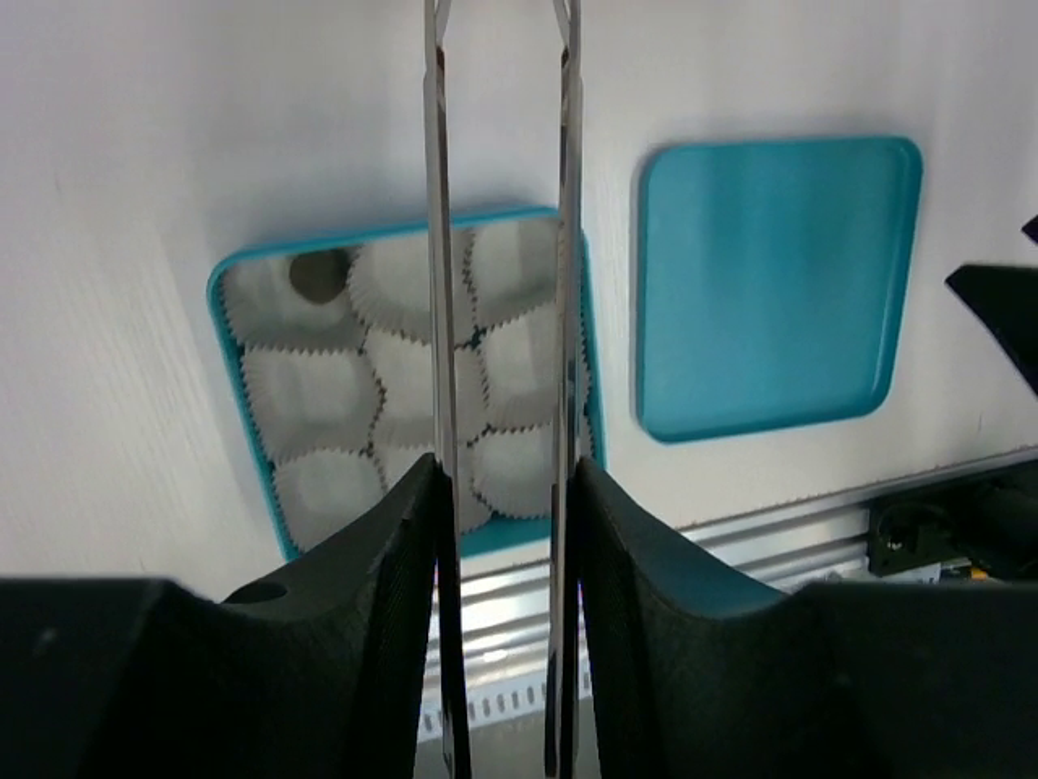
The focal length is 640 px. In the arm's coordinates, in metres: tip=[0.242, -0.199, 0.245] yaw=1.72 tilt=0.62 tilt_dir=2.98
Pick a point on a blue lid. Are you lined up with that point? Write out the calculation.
Blue lid: at (777, 284)
Spot straight below the gripper: (426, 319)
Error right in the image ≈ 0.227 m
Error up in the image ≈ 0.010 m
Image right, in the arm's axes = (cos(yaw), sin(yaw)) = (cos(1.72), sin(1.72)) = (-0.149, 0.989)
Image up, in the arm's axes = (-sin(yaw), cos(yaw)) = (-0.989, -0.149)
Move = error right × image right + error up × image up = 0.227 × (-0.149, 0.989) + 0.010 × (-0.989, -0.149) = (-0.044, 0.223) m
New position = tip + move = (0.242, -0.199) + (-0.044, 0.223) = (0.198, 0.024) m
Length of the move = √((-0.044)² + 0.223²) = 0.227 m
Lined up (within 0.02 m)? 0.227 ≥ 0.02, so no
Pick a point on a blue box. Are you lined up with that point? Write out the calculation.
Blue box: at (523, 533)
Spot straight below the gripper: (426, 319)
Error right in the image ≈ 0.053 m
Error up in the image ≈ -0.130 m
Image right, in the arm's axes = (cos(yaw), sin(yaw)) = (cos(1.72), sin(1.72)) = (-0.149, 0.989)
Image up, in the arm's axes = (-sin(yaw), cos(yaw)) = (-0.989, -0.149)
Move = error right × image right + error up × image up = 0.053 × (-0.149, 0.989) + (-0.130) × (-0.989, -0.149) = (0.121, 0.072) m
New position = tip + move = (0.242, -0.199) + (0.121, 0.072) = (0.363, -0.127) m
Length of the move = √(0.121² + 0.072²) = 0.141 m
Lined up (within 0.02 m)? 0.141 ≥ 0.02, so no
